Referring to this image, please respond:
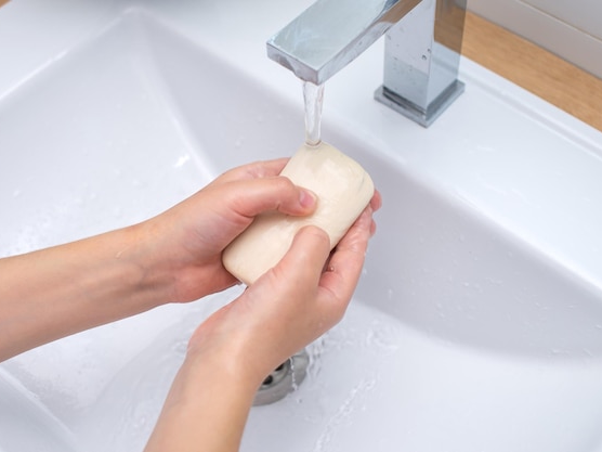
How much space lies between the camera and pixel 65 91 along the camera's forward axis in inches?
27.2

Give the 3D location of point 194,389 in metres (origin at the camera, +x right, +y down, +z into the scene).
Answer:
(-0.07, 0.10, 0.44)

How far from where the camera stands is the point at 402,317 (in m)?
0.65

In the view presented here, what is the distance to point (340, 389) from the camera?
0.62 metres

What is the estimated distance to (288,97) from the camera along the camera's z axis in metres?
0.63

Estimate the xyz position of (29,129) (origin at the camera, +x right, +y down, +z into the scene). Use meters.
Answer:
(-0.25, -0.09, 0.67)

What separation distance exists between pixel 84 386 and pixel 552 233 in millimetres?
398

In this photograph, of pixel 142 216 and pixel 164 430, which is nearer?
pixel 164 430

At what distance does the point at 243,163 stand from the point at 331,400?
251 millimetres

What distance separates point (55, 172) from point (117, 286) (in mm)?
185

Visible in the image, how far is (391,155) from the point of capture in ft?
1.90

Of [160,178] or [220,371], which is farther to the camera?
[160,178]

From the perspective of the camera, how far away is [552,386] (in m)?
0.54

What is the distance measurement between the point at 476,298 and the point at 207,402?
0.25m

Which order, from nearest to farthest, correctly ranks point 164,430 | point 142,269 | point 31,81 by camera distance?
1. point 164,430
2. point 142,269
3. point 31,81

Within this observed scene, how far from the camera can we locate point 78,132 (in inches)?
27.7

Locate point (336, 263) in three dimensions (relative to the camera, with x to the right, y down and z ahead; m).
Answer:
(0.03, 0.03, 0.53)

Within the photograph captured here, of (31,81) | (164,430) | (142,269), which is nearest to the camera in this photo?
(164,430)

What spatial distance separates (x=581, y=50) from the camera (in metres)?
0.61

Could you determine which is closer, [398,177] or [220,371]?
[220,371]

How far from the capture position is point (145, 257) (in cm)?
56

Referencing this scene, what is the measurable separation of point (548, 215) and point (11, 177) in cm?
47

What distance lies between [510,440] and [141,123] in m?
0.46
